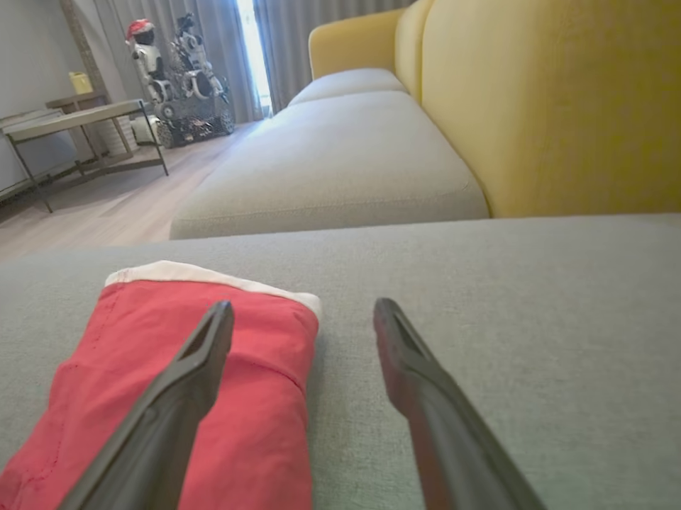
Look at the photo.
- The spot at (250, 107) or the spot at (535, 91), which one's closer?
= spot at (535, 91)
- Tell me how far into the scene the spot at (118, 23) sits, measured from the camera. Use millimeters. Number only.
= 3203
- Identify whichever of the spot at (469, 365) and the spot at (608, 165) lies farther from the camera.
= spot at (608, 165)
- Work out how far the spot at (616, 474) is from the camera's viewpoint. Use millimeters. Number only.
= 148
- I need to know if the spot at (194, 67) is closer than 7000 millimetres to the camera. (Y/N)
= Y
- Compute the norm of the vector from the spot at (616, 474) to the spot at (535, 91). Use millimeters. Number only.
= 446
